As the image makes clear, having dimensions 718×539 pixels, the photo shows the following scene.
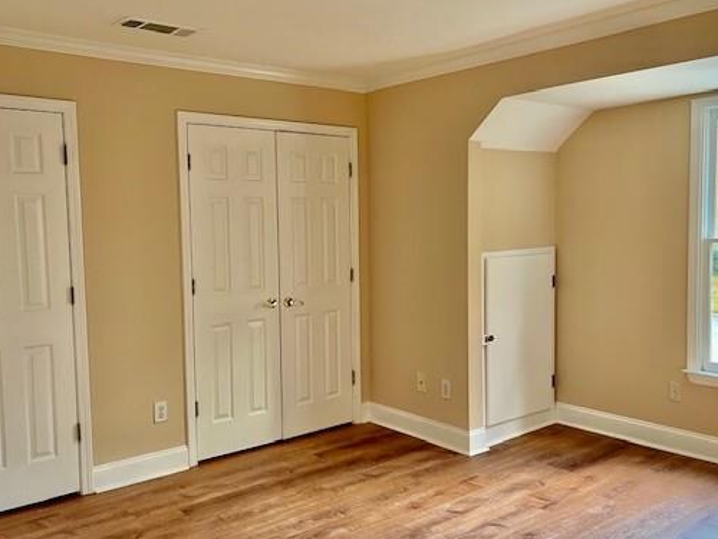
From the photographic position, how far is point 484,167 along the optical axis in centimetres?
418

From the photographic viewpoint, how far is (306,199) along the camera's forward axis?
4435 millimetres

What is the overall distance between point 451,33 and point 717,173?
1.77 meters

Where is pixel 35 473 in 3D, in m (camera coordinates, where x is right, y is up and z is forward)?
(-1.69, -1.06, 3.46)

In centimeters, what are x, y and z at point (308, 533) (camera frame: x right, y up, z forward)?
(-24, -124, 313)

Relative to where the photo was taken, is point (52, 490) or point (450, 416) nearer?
point (52, 490)

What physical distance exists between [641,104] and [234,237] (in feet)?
8.62

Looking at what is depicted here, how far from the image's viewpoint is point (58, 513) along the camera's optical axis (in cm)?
337

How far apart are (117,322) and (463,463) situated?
218 centimetres

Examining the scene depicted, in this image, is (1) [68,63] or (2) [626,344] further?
(2) [626,344]

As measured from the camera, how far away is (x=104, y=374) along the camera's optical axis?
12.0 ft

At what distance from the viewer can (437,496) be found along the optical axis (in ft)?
11.6

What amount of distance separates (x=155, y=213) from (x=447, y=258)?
179 cm

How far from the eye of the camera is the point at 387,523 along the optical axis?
3225 mm

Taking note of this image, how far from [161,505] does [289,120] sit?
243 centimetres

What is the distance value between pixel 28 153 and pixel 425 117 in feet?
7.67

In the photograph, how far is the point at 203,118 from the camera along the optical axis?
3.92 m

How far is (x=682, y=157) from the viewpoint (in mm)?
3943

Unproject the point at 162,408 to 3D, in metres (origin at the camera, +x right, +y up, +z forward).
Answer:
(-1.15, -0.81, 3.88)

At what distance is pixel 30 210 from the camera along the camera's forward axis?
11.0ft

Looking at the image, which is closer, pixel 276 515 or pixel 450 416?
pixel 276 515
